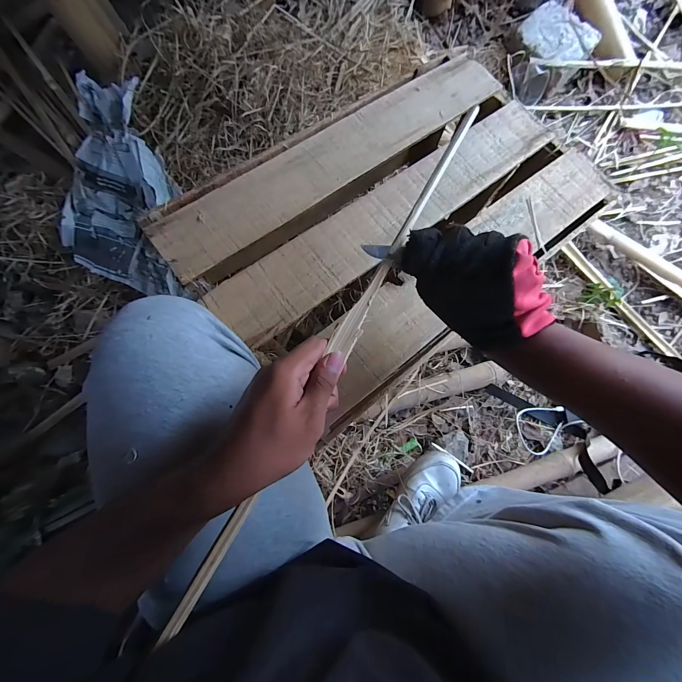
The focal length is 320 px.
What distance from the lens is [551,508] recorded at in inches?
14.14

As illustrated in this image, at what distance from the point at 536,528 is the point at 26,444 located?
3.428 feet

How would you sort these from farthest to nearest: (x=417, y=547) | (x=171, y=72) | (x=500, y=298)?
(x=171, y=72) → (x=417, y=547) → (x=500, y=298)

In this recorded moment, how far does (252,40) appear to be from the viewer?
827mm

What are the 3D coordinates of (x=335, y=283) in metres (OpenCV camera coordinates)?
(-0.007, -0.072, 0.395)

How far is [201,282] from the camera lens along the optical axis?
0.396m

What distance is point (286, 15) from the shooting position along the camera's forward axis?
853 mm

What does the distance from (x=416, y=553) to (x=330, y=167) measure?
1.756 ft

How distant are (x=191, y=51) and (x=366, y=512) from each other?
46.62 inches

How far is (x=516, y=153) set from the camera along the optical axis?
480mm

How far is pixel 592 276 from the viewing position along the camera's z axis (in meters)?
0.804

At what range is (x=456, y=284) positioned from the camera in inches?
10.47

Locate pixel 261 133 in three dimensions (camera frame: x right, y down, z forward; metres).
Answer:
(-0.206, -0.535, 0.814)

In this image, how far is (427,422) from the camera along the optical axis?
0.751 m

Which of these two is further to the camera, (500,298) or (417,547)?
(417,547)

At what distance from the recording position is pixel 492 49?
3.214ft

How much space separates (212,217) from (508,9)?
1289 mm

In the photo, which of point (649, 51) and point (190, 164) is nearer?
point (190, 164)

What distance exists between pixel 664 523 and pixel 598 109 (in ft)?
3.837

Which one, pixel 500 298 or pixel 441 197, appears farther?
pixel 441 197

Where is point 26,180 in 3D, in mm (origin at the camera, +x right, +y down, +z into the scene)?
(-857, -439, 861)

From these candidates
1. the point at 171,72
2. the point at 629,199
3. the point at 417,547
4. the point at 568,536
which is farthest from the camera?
the point at 629,199

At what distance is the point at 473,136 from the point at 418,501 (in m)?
0.634
